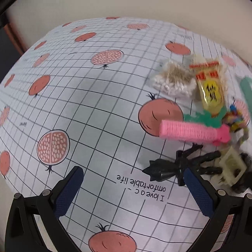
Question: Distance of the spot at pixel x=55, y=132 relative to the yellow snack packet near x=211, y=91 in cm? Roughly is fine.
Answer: 27 cm

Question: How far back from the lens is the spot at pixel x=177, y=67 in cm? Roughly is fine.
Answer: 18 cm

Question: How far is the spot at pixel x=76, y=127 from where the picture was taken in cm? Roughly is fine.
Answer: 18 cm

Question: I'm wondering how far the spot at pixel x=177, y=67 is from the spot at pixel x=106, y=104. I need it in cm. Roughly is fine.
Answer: 14 cm

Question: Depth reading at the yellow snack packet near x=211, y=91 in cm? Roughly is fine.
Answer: 15 cm

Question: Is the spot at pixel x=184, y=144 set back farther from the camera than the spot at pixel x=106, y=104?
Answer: no

